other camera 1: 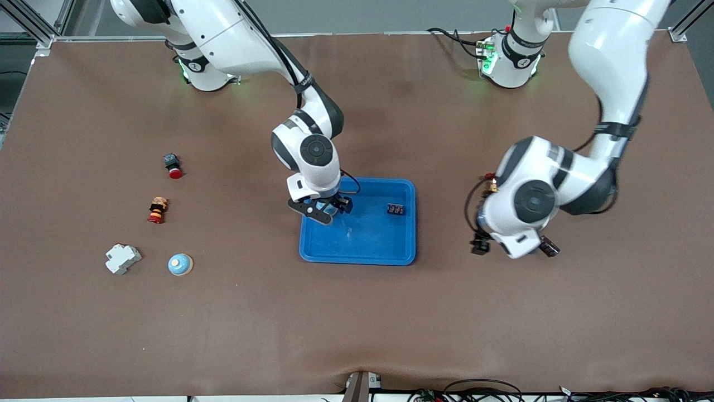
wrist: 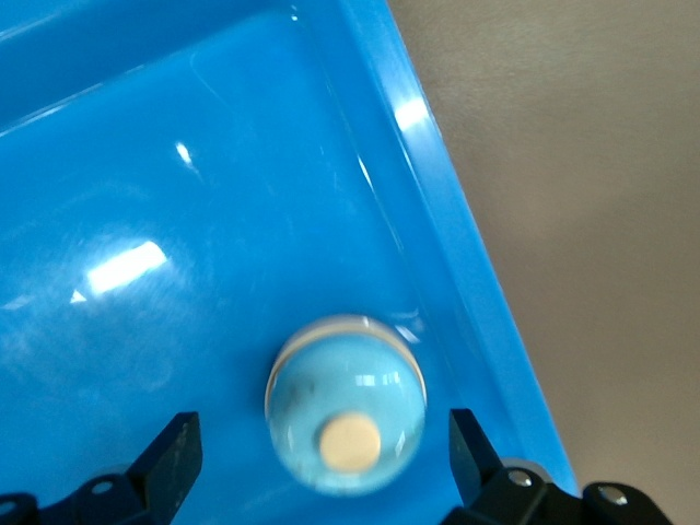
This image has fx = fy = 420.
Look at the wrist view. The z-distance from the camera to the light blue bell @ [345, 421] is 144 mm.
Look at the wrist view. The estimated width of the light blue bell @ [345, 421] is 58 mm.
